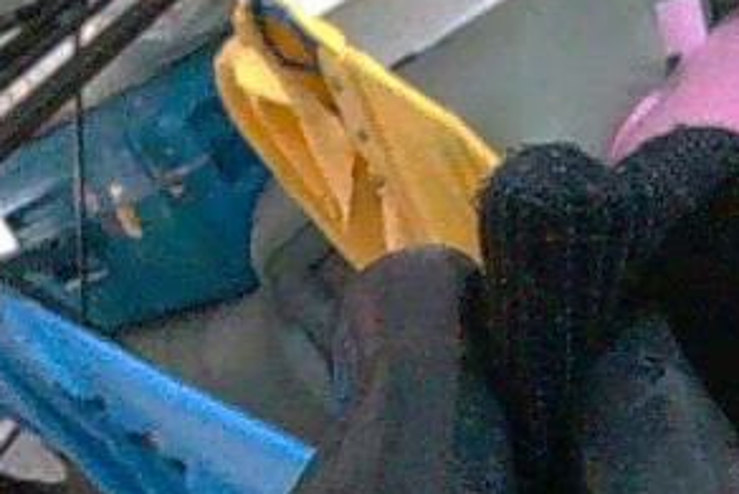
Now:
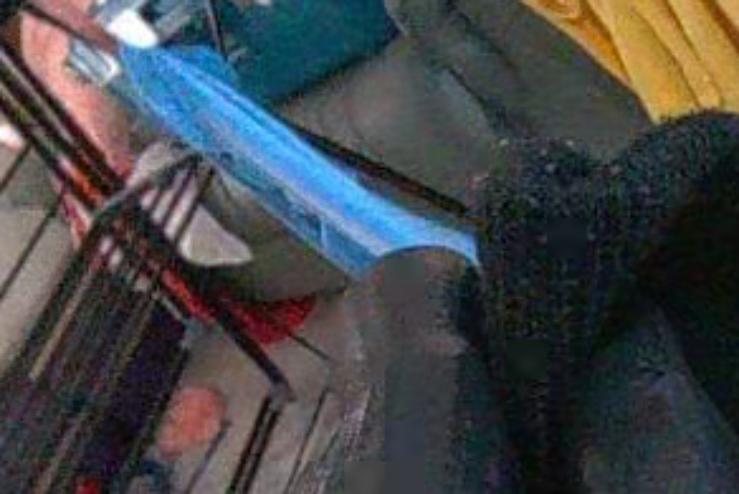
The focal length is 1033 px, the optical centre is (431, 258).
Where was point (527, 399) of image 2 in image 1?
on the gripper
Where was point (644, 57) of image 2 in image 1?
hidden
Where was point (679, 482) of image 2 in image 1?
on the gripper
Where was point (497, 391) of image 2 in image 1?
on the gripper
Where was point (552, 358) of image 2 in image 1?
on the gripper
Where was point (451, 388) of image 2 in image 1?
on the gripper
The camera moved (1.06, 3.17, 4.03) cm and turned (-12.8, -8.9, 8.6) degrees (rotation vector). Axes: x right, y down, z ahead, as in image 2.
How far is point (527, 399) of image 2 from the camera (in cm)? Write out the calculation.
Match in image 1: it moves with the camera, so can't triangulate
Depth ~ 7.0 cm
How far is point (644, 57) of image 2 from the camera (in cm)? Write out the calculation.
Match in image 1: hidden, so can't triangulate
Depth ~ 79.2 cm
